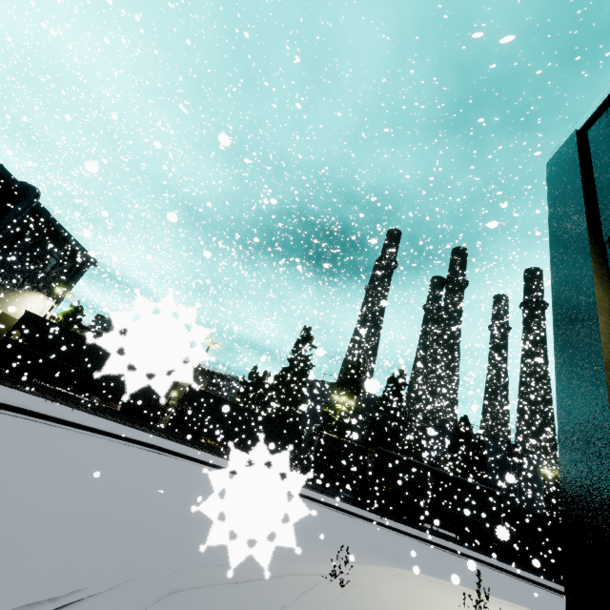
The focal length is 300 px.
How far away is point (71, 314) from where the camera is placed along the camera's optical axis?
36.2 m

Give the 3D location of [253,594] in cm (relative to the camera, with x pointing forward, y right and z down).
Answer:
(338, -58, 320)

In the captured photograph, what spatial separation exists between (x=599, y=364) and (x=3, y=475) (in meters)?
8.39

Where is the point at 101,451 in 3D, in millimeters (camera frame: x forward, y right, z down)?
(9664, -6448, 4636)

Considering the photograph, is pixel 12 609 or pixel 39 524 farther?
pixel 39 524

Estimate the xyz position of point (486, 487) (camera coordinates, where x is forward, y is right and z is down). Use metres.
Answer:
(26.45, 15.75, 15.83)

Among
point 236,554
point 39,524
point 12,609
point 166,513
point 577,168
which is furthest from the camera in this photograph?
point 166,513

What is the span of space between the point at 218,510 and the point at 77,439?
505 inches

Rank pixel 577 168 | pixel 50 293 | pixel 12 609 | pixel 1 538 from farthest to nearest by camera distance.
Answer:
pixel 50 293 > pixel 577 168 > pixel 1 538 > pixel 12 609

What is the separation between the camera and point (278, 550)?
21.1 ft

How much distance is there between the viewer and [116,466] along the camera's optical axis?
8398 millimetres

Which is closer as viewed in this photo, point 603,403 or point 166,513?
point 603,403

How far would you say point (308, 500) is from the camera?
17812 mm

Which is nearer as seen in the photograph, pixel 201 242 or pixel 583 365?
pixel 583 365

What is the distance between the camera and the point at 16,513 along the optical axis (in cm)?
381

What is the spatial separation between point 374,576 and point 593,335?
5827mm

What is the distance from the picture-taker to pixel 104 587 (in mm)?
2857

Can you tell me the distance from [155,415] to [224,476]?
99.1 ft

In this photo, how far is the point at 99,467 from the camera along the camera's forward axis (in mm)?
7586

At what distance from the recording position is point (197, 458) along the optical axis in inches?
618

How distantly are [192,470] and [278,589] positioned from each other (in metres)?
10.8

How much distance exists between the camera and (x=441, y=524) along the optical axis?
992 inches

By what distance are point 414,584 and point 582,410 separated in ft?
19.5
